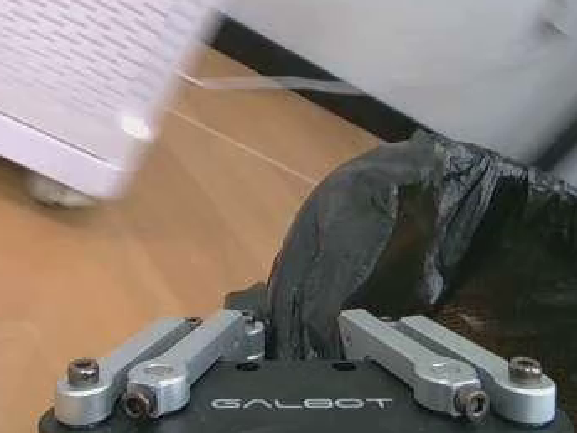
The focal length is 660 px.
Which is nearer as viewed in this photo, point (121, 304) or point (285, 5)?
point (121, 304)

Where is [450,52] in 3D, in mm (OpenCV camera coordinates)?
(264, -269, 1079)

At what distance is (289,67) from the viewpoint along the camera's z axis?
1.079 m

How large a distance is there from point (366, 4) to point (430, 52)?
0.457 feet

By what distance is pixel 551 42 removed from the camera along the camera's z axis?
1.067 m

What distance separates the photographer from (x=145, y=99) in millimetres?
535

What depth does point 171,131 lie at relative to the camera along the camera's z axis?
84.2 centimetres

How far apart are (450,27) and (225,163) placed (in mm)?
457

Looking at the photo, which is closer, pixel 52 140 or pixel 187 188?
pixel 52 140

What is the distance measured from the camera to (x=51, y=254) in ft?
1.969

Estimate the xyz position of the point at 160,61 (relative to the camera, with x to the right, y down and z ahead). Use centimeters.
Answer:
(-10.2, -12.3, 51.1)

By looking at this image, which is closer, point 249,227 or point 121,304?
point 121,304

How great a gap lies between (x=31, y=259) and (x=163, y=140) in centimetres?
27.9

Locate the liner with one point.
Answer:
[379,227]

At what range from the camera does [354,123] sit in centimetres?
114.9

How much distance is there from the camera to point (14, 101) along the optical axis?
52.8cm

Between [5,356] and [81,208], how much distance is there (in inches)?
7.39

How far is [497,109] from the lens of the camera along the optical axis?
114.9 cm
